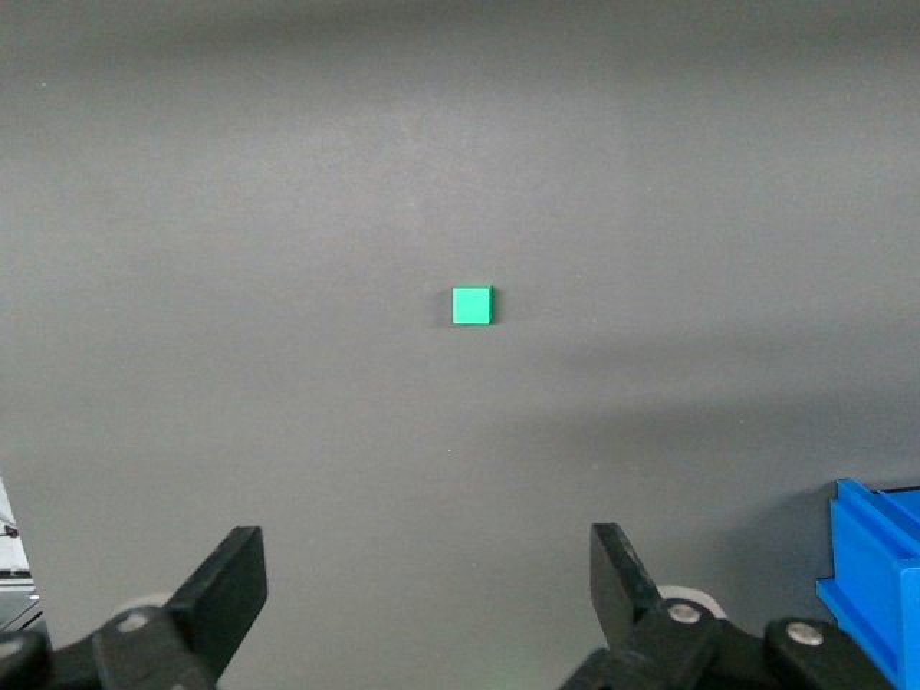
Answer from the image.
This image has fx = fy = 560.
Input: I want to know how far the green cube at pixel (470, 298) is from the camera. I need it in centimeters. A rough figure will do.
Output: 55
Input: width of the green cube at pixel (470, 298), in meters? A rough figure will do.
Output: 0.04
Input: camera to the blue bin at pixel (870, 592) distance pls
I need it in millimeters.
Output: 508
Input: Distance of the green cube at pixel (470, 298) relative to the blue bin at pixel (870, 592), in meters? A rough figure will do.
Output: 0.46
